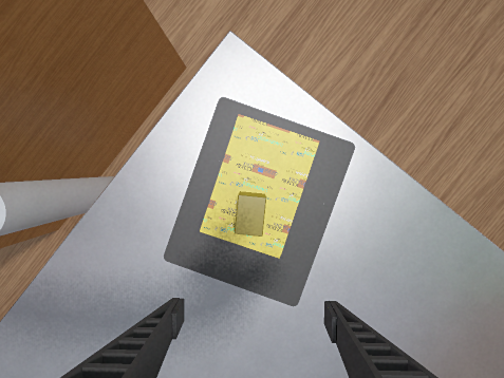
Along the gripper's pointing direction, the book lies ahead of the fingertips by 36 centimetres.
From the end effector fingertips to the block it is 29 centimetres.
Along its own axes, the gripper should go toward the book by 1 centimetre to the right and 4 centimetres up.
